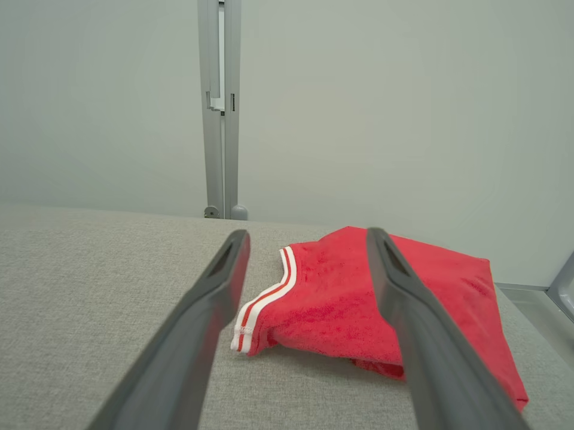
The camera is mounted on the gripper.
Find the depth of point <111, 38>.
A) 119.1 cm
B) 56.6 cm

B)

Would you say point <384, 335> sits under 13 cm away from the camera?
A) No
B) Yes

A)

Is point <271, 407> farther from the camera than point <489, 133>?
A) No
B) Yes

A)

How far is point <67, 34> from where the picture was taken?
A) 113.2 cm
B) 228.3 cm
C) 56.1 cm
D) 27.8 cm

C)

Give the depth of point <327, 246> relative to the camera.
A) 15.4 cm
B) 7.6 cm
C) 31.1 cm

C)

